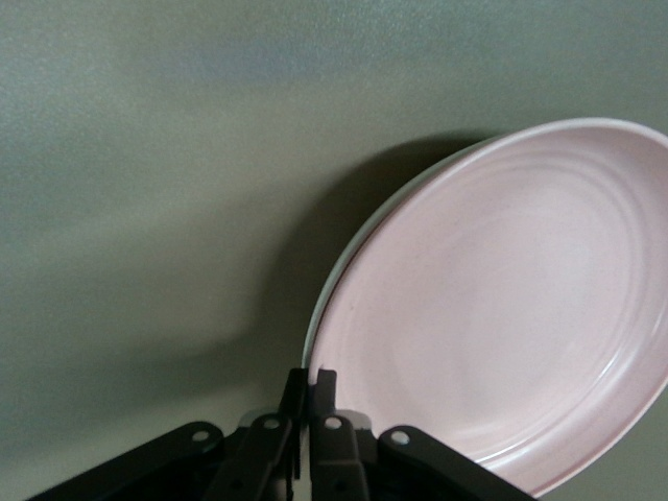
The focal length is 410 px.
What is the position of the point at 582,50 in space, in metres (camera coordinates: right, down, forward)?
(0.101, -0.084, 0.164)

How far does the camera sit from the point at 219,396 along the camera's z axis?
18.1cm

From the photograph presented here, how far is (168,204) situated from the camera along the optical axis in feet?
0.467

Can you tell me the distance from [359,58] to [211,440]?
5.13 inches

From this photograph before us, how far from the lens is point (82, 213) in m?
0.136

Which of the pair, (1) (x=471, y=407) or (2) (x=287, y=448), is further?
(1) (x=471, y=407)

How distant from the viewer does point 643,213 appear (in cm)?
17.4

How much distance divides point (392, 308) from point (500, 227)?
0.055 meters

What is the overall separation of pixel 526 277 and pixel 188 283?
5.70 inches

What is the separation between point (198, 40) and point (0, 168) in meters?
0.073

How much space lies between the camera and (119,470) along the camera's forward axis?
96 mm

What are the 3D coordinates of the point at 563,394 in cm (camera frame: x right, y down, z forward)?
(11.9, 7.3, 21.1)

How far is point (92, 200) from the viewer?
13.5 centimetres

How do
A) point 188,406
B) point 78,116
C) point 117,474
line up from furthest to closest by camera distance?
point 188,406 > point 78,116 > point 117,474

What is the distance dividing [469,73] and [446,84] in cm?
1.0

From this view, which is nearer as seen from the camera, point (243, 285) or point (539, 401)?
point (243, 285)

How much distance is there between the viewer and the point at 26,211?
0.429ft

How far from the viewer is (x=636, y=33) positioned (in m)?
0.168

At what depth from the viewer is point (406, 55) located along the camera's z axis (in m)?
0.145

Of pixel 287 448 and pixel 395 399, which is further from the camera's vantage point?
pixel 395 399

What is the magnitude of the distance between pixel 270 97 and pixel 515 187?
0.097 m

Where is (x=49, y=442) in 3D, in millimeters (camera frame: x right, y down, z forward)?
(-119, 77, 166)

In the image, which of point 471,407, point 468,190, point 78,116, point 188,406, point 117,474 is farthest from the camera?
point 471,407

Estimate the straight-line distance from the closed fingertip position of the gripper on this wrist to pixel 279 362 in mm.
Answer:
28

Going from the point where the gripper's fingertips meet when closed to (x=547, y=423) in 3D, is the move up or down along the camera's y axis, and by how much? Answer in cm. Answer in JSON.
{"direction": "down", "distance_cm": 2.7}

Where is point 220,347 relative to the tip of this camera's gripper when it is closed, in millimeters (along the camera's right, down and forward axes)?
(-39, -23, 7)

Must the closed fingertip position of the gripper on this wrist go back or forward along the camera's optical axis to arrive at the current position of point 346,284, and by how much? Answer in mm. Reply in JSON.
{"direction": "back", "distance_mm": 22}
